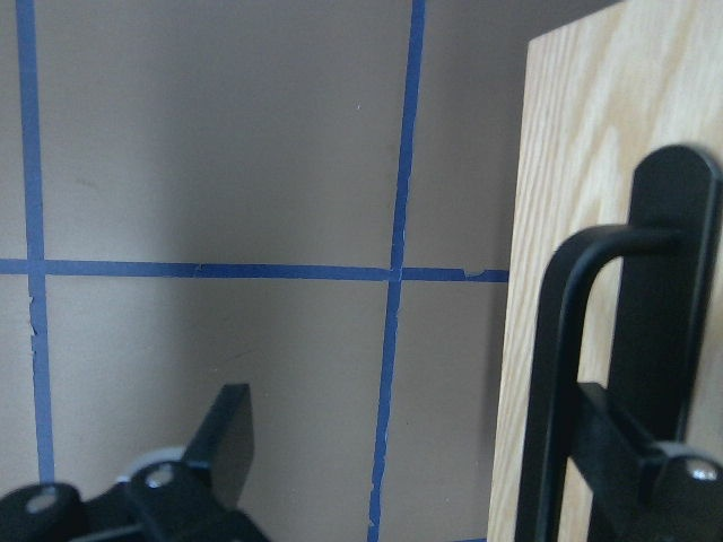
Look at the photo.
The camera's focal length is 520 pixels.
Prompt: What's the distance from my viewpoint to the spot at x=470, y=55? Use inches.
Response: 15.3 inches

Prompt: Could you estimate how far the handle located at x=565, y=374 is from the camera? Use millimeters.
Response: 130 millimeters

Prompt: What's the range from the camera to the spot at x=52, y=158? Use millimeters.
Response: 341 millimeters

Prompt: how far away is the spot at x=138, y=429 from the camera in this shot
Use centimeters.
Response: 38.7 centimeters

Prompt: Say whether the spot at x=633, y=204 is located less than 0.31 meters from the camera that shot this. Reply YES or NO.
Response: YES

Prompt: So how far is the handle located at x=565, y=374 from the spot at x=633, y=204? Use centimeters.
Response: 7.1 centimeters

